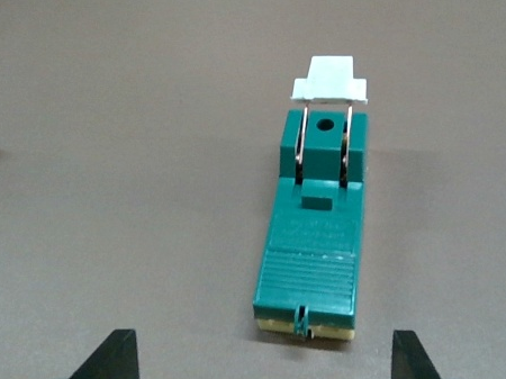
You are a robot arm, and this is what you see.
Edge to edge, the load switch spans 4.3cm.
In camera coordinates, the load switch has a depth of 19.4cm.
